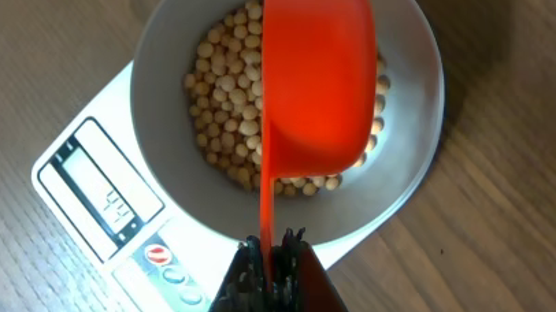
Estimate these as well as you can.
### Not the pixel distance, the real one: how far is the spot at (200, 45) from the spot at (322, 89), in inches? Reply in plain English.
Straight-line distance, the spot at (200, 45) to the spot at (322, 89): 4.6 in.

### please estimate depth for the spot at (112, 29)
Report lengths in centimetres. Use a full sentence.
Along the camera's viewing axis, the spot at (112, 29) is 26.2 cm out.

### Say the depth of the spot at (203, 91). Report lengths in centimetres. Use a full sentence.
The estimated depth of the spot at (203, 91) from the camera is 20.4 cm.

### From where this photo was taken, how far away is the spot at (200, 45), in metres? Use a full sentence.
The estimated depth of the spot at (200, 45) from the camera is 0.201 m.

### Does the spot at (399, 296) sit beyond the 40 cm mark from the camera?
No

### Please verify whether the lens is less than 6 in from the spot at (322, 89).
Yes

